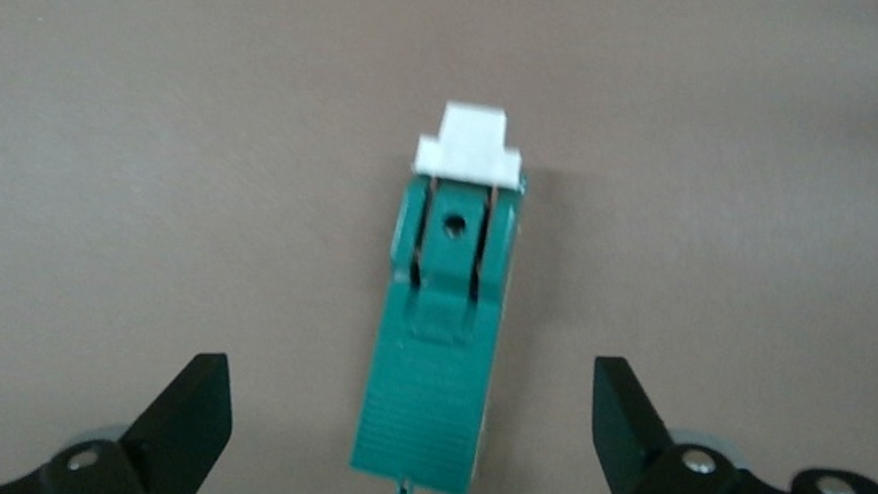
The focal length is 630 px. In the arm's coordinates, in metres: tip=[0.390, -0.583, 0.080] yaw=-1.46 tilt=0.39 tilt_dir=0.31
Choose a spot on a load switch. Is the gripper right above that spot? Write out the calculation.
Load switch: at (443, 367)
Spot straight below the gripper: (438, 380)
Offset right in the image ≈ 0.002 m
Offset up in the image ≈ 0.005 m
Image right, in the arm's axes = (cos(yaw), sin(yaw)) = (cos(-1.46), sin(-1.46)) = (0.111, -0.994)
Image up, in the arm's axes = (-sin(yaw), cos(yaw)) = (0.994, 0.111)
Move = offset right × image right + offset up × image up = 0.002 × (0.111, -0.994) + 0.005 × (0.994, 0.111) = (0.005, -0.001) m
Goal = tip + move = (0.390, -0.583) + (0.005, -0.001) = (0.395, -0.584) m
Distance to move = √(0.005² + (-0.001)²) = 0.005 m
Lined up (within 0.02 m)? 0.005 < 0.02, so yes
